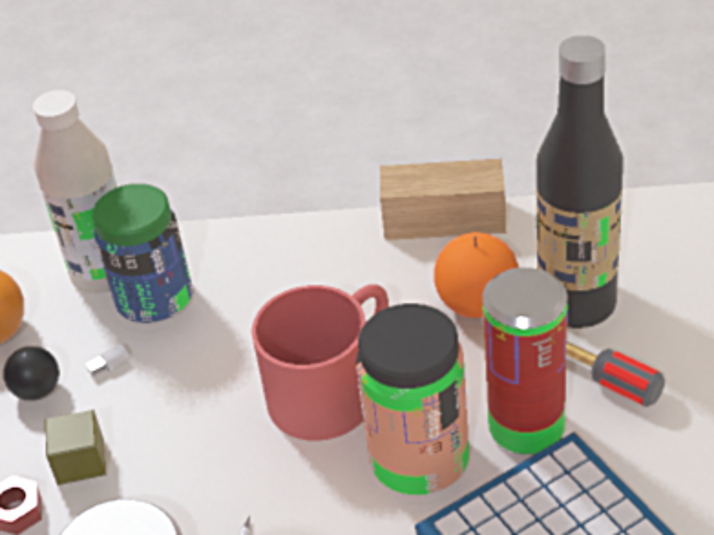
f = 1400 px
1. In terms of depth, which comes first from the camera: point column 464, row 150 or the screwdriver @ column 621, row 375?
the screwdriver @ column 621, row 375
2. From this vantage point, how far off is the bottle @ column 72, row 185? Measure in m.
1.030 m
3. Straight-line distance, the bottle @ column 72, row 185 to the screwdriver @ column 621, row 375? Measure in m.
0.417 m
4. Range to the nut @ column 11, row 495? Measure in m.
0.964 m
5. Is it more than 0.6 m from the camera to point column 367, row 377? (Y/N)
Y
6. Which is closest to the camera between point column 209, row 238 and point column 632, row 53?
point column 209, row 238
7. Find the distance between point column 552, row 152 and the camera. Measure in m.
0.940 m
8. Report the depth value at point column 318, row 369. Measure in m.
0.931 m
